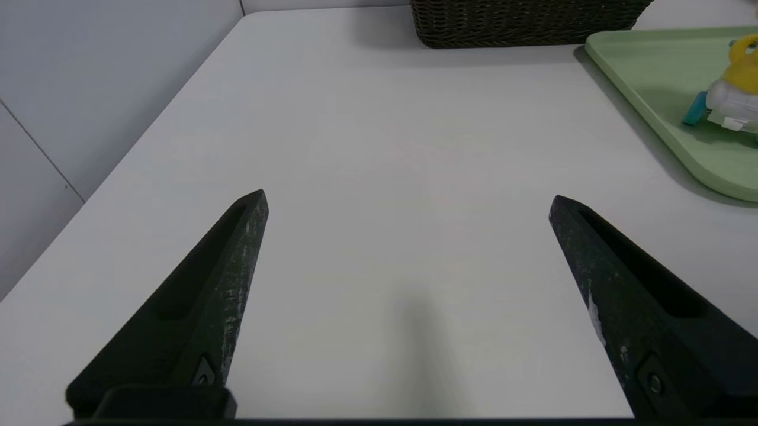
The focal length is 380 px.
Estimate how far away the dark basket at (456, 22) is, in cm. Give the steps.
Physical size ≈ 23.5 cm
Edges: (415, 23), (633, 23)
Size in pixels = 633 − 415 = 218 px
Depth = focal length × physical size / size in pixels = 380 × 23.5 / 218 = 41.0 cm
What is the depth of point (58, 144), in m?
0.270
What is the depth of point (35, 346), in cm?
19.2
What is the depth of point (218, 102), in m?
0.370
